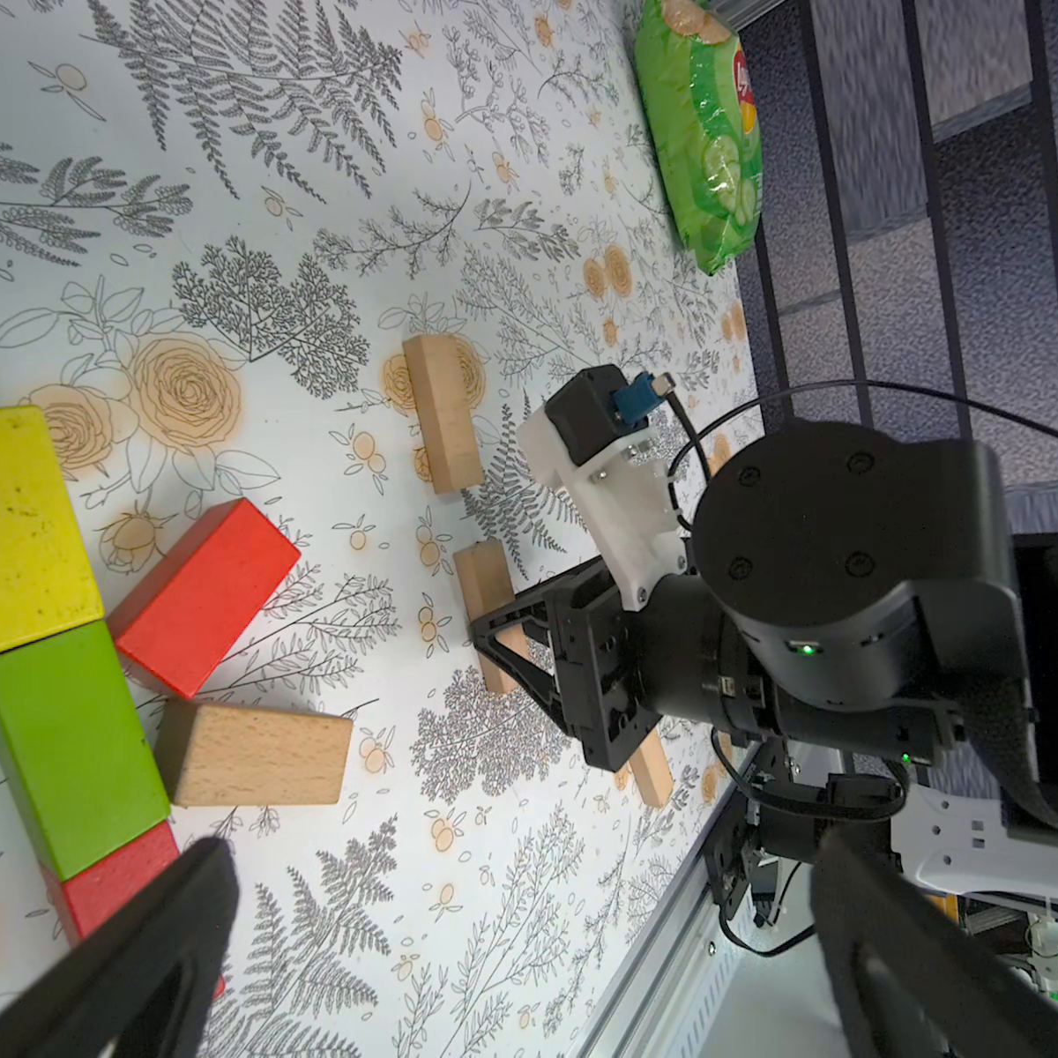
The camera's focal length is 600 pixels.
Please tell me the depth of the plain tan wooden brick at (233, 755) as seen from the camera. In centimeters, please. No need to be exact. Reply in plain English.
The plain tan wooden brick at (233, 755) sits 20 cm from the camera.
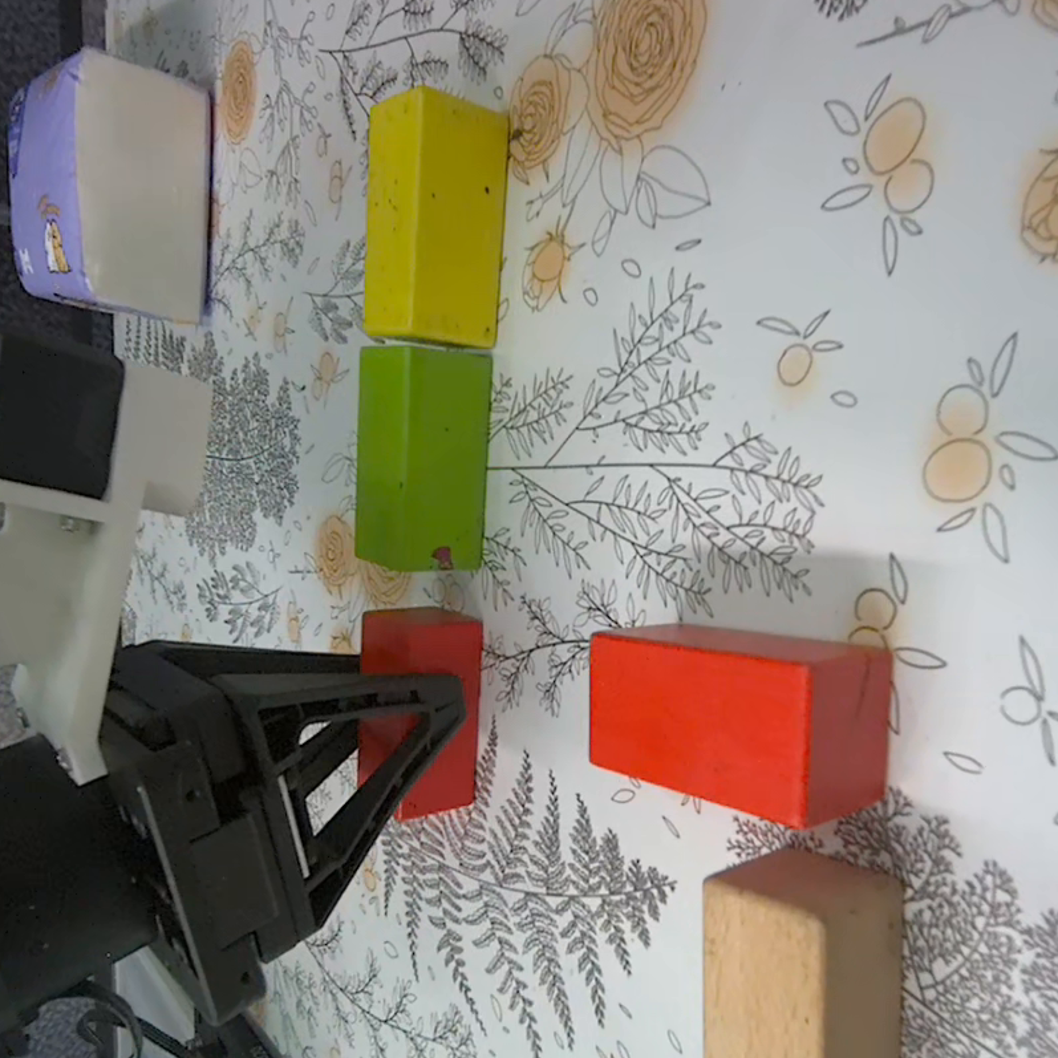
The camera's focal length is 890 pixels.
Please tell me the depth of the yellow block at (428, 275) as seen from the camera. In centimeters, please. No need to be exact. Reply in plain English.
The yellow block at (428, 275) sits 25 cm from the camera.
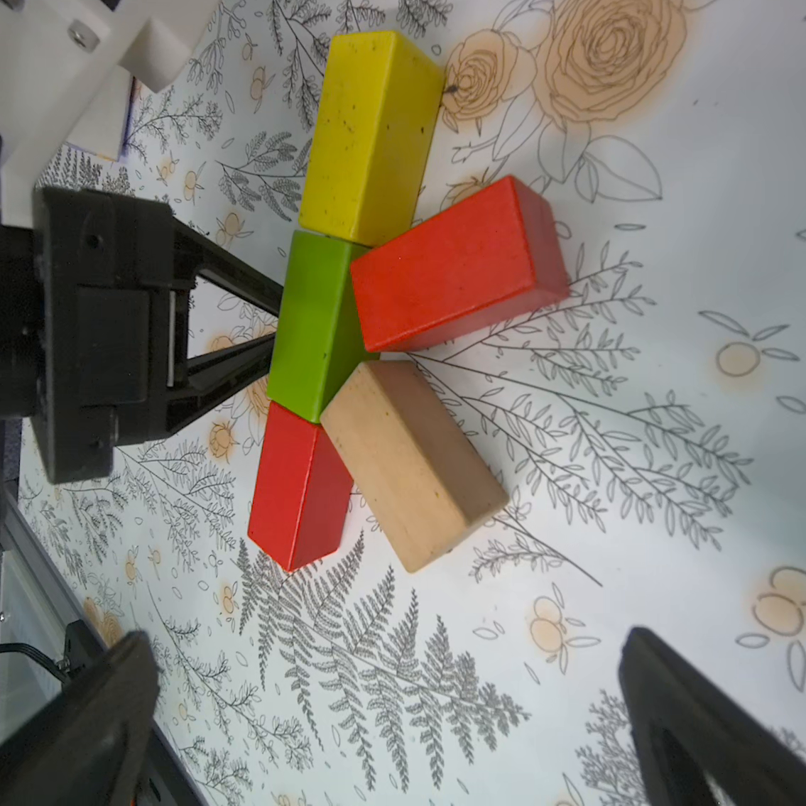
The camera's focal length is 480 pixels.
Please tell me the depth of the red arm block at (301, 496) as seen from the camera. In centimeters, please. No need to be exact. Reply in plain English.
The red arm block at (301, 496) sits 18 cm from the camera.
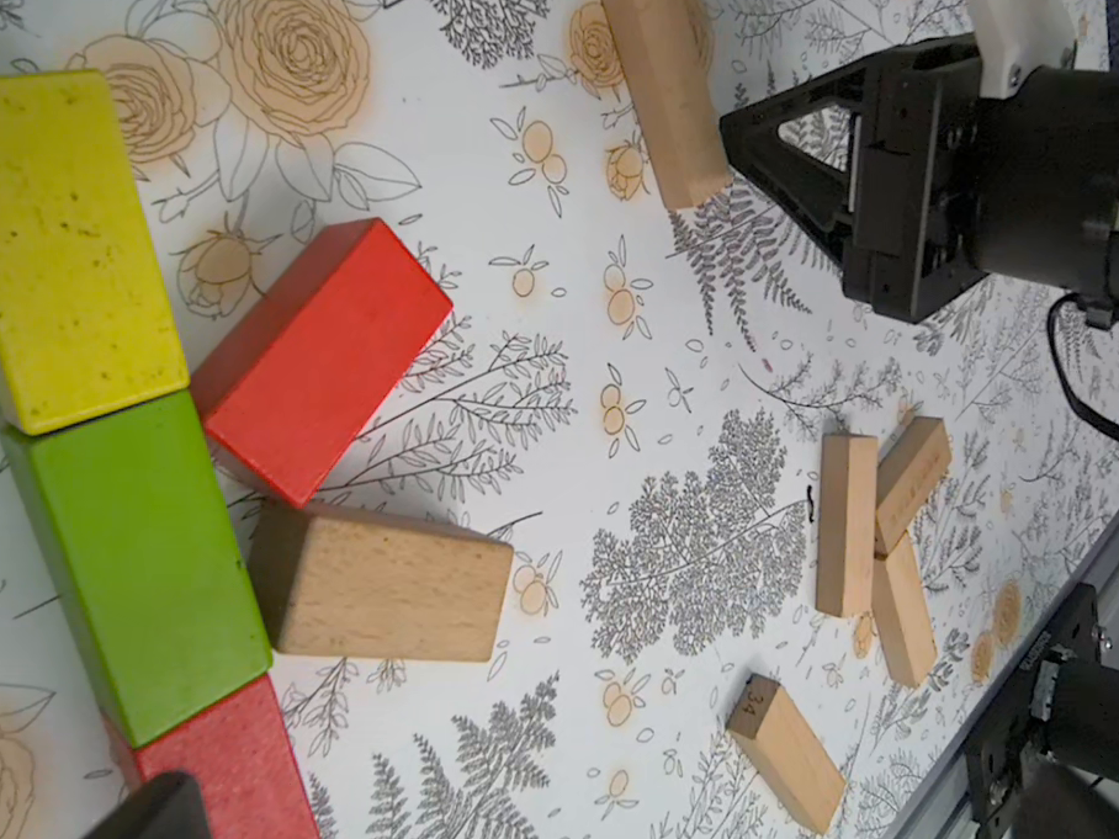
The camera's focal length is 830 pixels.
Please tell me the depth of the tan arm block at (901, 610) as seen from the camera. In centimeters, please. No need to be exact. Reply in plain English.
The tan arm block at (901, 610) sits 40 cm from the camera.
